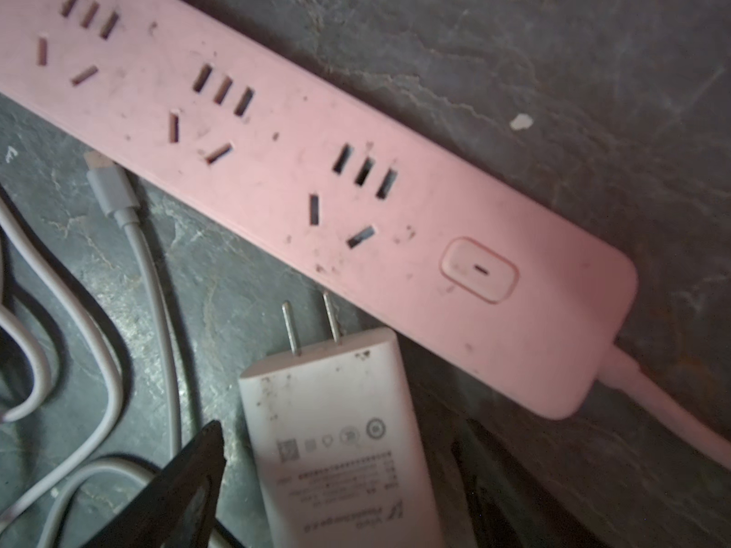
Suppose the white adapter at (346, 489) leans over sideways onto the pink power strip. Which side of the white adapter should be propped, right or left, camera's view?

right

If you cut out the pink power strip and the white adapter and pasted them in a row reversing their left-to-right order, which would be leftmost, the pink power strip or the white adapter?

the pink power strip

